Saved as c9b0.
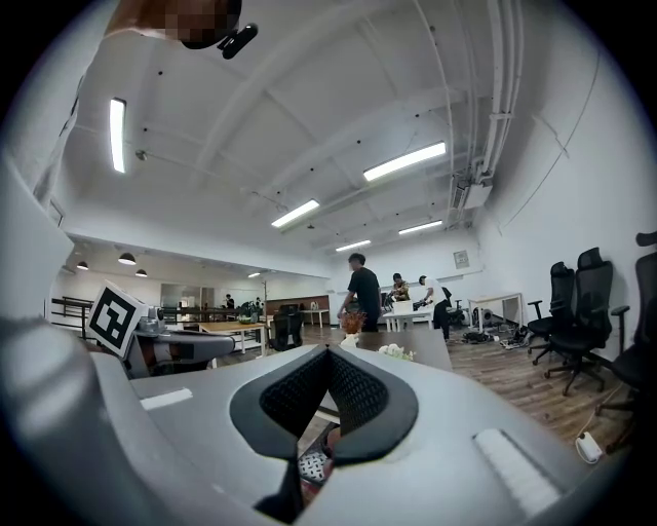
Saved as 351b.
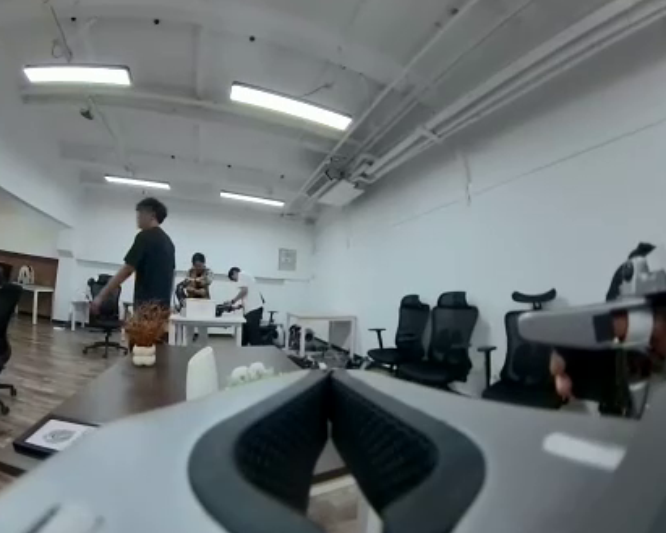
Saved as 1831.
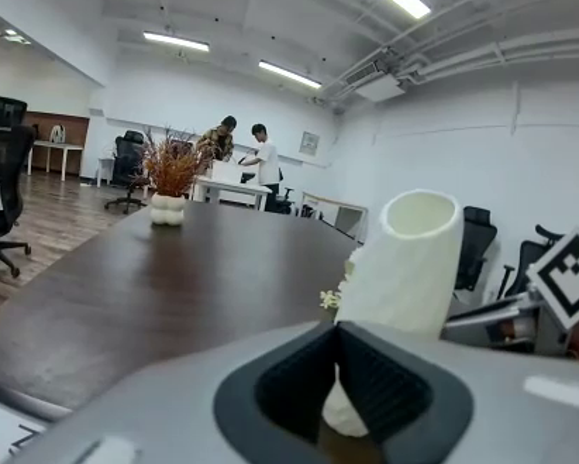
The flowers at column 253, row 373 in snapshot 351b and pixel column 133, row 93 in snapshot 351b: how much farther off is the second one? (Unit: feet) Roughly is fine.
about 5 ft

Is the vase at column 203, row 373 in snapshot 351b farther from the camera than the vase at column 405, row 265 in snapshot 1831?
yes

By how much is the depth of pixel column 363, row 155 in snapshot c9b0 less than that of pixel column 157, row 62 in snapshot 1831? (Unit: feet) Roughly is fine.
3 ft

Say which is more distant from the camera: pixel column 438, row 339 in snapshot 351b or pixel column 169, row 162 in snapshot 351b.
pixel column 169, row 162 in snapshot 351b

